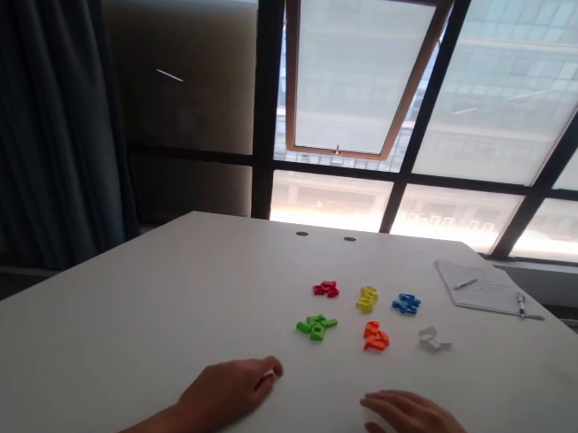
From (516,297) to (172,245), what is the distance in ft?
3.340

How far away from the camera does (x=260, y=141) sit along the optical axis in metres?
1.669

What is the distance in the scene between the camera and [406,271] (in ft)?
2.635

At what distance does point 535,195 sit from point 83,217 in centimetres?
274.2

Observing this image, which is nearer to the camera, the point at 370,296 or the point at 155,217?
the point at 370,296

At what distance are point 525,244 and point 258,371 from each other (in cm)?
217.2

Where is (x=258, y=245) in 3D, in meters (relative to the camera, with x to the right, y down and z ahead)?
(-0.097, 0.130, 0.922)

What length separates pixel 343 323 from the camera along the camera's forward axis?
0.541 metres

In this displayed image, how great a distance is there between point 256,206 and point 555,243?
6.993 feet

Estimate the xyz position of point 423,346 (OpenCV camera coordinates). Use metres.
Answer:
(0.260, 0.333, 0.476)

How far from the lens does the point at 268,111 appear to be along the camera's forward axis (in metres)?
1.566

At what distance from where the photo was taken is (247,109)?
162.9cm

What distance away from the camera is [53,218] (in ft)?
5.816

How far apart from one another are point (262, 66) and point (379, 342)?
65.33 inches

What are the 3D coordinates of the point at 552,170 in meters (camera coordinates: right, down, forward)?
(1.522, -0.362, 1.495)

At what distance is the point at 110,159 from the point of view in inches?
66.90

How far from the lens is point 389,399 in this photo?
0.992 feet

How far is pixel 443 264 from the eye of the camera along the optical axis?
876 millimetres

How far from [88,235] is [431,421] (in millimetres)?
2122
